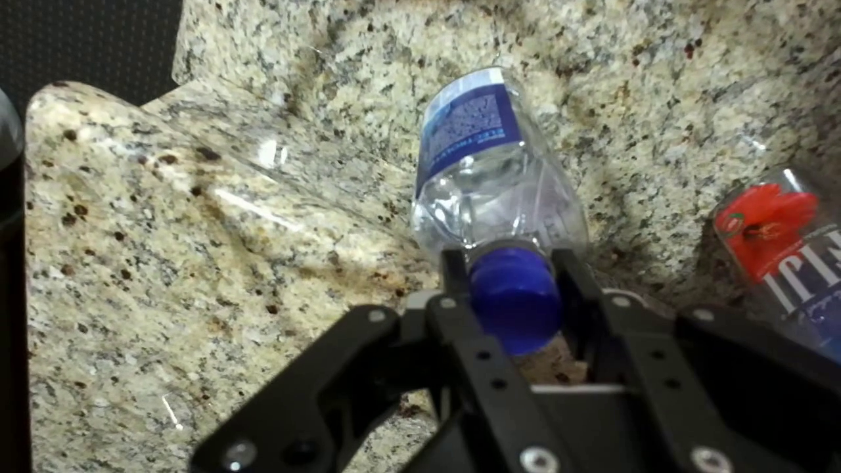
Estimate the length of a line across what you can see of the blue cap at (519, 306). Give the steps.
Actual size ≈ 3.5 cm
Edges: (493, 249), (539, 348)
Size in the image = sqrt((539 - 493)^2 + (348 - 249)^2) = 109 px
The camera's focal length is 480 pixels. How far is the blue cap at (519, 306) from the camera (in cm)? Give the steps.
Depth = focal length * actual size / size in the image = 480 * 3.5 / 109 = 15.4 cm
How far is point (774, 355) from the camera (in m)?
0.10
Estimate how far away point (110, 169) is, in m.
0.22
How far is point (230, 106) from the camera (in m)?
0.28
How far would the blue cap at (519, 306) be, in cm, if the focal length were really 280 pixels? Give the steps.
Depth = focal length * actual size / size in the image = 280 * 3.5 / 109 = 9.0 cm
